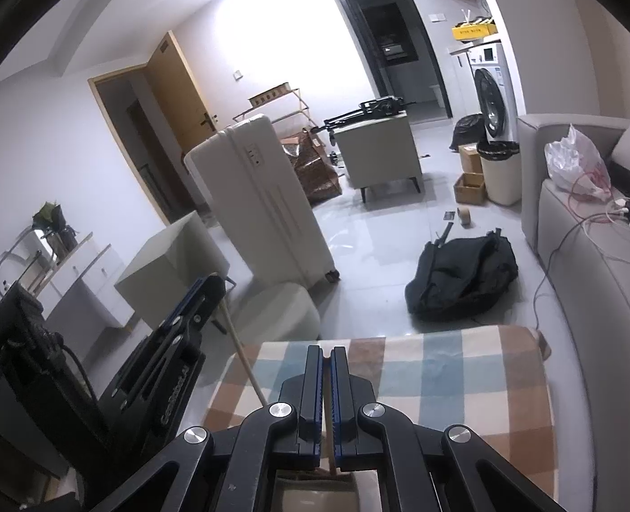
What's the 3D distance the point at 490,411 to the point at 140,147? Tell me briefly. About 437.3 cm, straight-line.
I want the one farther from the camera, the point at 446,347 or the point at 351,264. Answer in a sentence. The point at 351,264 is the more distant one.
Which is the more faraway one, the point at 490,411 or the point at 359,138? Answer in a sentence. The point at 359,138 is deeper.
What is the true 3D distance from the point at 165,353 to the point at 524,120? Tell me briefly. Around 102.1 cm, point to point.
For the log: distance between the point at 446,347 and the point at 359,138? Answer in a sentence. They're about 131.3 cm apart.
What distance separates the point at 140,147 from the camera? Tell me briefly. Around 316.5 cm.
